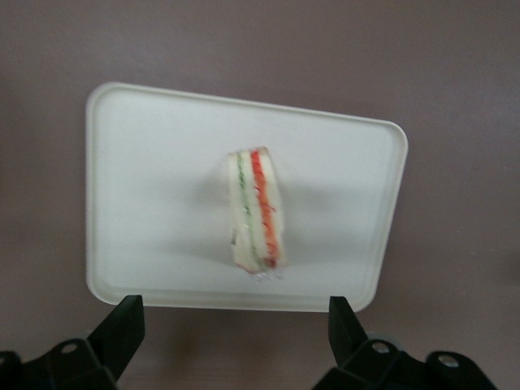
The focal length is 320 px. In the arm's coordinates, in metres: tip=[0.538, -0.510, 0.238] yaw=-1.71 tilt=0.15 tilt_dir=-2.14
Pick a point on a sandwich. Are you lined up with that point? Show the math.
Sandwich: pixel (255, 209)
Spot straight below the gripper: (225, 199)
Offset right in the image ≈ 0.033 m
Offset up in the image ≈ -0.005 m
Image right, in the arm's axes = (cos(yaw), sin(yaw)) = (cos(-1.71), sin(-1.71)) = (-0.139, -0.990)
Image up, in the arm's axes = (-sin(yaw), cos(yaw)) = (0.990, -0.139)
Move = offset right × image right + offset up × image up = 0.033 × (-0.139, -0.990) + (-0.005) × (0.990, -0.139) = (-0.010, -0.032) m
Goal = tip + move = (0.538, -0.510) + (-0.010, -0.032) = (0.528, -0.542) m
Length of the move = √((-0.010)² + (-0.032)²) = 0.034 m
Lined up (within 0.02 m)? 0.034 ≥ 0.02, so no
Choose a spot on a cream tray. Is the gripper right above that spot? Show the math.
Cream tray: pixel (154, 154)
Spot straight below the gripper: (225, 199)
Offset right in the image ≈ -0.080 m
Offset up in the image ≈ 0.057 m
Image right, in the arm's axes = (cos(yaw), sin(yaw)) = (cos(-1.71), sin(-1.71)) = (-0.139, -0.990)
Image up, in the arm's axes = (-sin(yaw), cos(yaw)) = (0.990, -0.139)
Move = offset right × image right + offset up × image up = -0.080 × (-0.139, -0.990) + 0.057 × (0.990, -0.139) = (0.068, 0.071) m
Goal = tip + move = (0.538, -0.510) + (0.068, 0.071) = (0.606, -0.439) m
Length of the move = √(0.068² + 0.071²) = 0.098 m
Lined up (within 0.02 m)? 0.098 ≥ 0.02, so no
